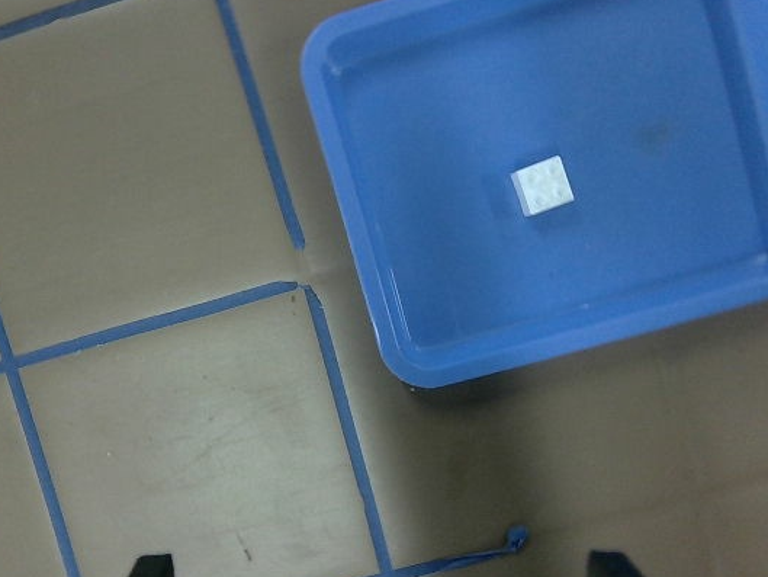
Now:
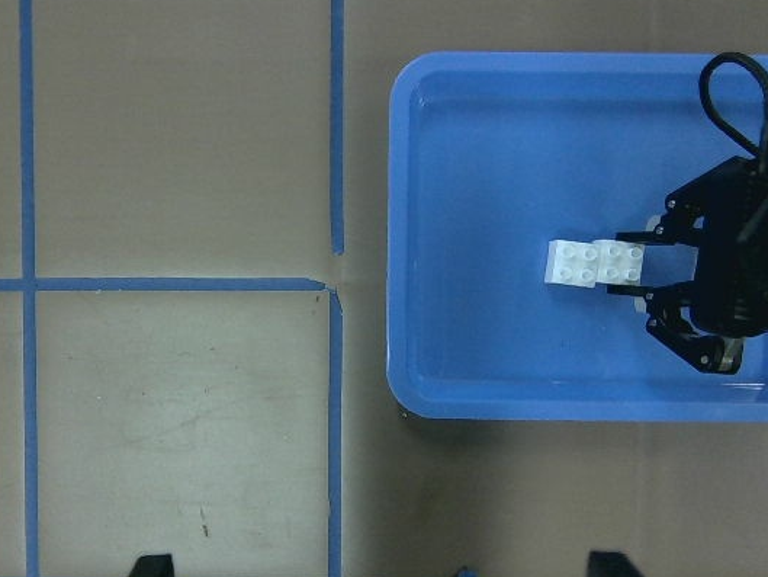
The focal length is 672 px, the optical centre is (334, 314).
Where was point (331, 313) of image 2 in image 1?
[311, 309]
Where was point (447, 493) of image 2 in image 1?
[476, 455]
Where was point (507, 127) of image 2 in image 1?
[433, 70]
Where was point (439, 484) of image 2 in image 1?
[465, 449]
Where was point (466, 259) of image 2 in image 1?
[429, 216]
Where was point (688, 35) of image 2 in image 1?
out of view
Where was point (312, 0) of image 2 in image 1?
[196, 3]
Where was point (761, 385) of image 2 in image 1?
[766, 255]
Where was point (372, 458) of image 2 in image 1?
[391, 441]
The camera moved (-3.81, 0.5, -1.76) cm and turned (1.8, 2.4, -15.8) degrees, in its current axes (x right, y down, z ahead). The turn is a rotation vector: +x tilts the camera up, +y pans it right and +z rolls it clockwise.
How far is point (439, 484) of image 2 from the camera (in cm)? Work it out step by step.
In image 1: (465, 449)
Lens distortion: small
Corrected for the turn = (465, 449) rotated by (-1.8, -2.4, 15.8) degrees = (393, 497)
Parallax in x = 393 − 439 = -46 px
Pixels from centre = 393 − 334 = 59 px
Depth = (focal length × move right − pixels from centre × move ahead) ÷ parallax = (672 × (-3.81) − 59 × (-1.76)) ÷ (-46) = (-2560.32 − (-103.84)) ÷ (-46) = -2456.48 ÷ (-46) = 53.4 cm
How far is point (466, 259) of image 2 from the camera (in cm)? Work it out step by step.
In image 1: (429, 216)
Lens distortion: small
Corrected for the turn = (429, 216) rotated by (-1.8, -2.4, 15.8) degrees = (420, 263)
Parallax in x = 420 − 466 = -46 px
Pixels from centre = 420 − 334 = 86 px
Depth = (focal length × move right − pixels from centre × move ahead) ÷ parallax = (672 × (-3.81) − 86 × (-1.76)) ÷ (-46) = (-2560.32 − (-151.36)) ÷ (-46) = -2408.96 ÷ (-46) = 52.4 cm
